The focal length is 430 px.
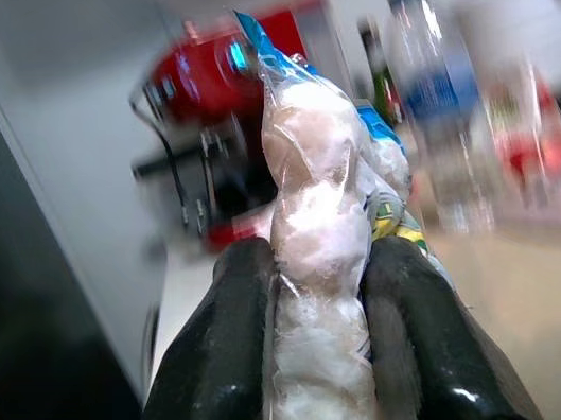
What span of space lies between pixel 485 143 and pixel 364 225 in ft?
1.05

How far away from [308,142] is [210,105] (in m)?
0.47

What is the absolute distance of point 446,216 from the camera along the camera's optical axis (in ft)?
1.21

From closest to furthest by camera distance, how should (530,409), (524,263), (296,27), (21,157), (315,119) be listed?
(530,409) < (315,119) < (524,263) < (296,27) < (21,157)

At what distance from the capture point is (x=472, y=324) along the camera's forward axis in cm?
6.5

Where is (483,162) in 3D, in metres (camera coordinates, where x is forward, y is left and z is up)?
(0.362, -0.172, 0.040)

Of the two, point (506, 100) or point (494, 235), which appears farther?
point (506, 100)

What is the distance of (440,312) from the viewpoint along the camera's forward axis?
0.07 meters

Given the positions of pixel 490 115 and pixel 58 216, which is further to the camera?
pixel 58 216

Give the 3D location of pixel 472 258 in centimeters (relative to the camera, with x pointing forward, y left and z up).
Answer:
(29.3, -13.2, -3.3)

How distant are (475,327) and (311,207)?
0.04m

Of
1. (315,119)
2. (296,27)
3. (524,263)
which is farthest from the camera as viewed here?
(296,27)

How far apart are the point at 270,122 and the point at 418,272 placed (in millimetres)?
44

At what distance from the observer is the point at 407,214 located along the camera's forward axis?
0.388ft

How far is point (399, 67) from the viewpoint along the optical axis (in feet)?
1.15

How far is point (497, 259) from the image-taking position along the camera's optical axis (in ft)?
0.92

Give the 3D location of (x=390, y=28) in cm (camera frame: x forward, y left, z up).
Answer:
(35.2, -9.0, 14.9)

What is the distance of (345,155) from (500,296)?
200 millimetres

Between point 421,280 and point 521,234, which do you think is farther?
point 521,234

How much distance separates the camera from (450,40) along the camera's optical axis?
13.13 inches

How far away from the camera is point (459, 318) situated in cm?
6.5

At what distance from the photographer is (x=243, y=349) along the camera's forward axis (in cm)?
6.3

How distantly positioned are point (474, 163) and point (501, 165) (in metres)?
0.06
